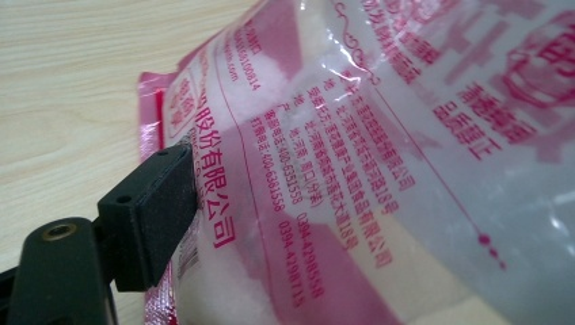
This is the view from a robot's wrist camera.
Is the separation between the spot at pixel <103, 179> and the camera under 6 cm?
no
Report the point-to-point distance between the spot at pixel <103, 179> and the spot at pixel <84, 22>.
12.3 cm
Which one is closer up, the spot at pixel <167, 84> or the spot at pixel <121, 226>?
the spot at pixel <121, 226>
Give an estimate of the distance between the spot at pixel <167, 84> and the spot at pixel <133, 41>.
4.7 cm
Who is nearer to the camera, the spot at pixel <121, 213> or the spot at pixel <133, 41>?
the spot at pixel <121, 213>
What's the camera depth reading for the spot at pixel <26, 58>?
16.7 cm
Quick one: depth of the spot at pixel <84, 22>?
19.2 cm
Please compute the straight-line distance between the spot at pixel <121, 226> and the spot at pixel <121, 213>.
0.3 cm
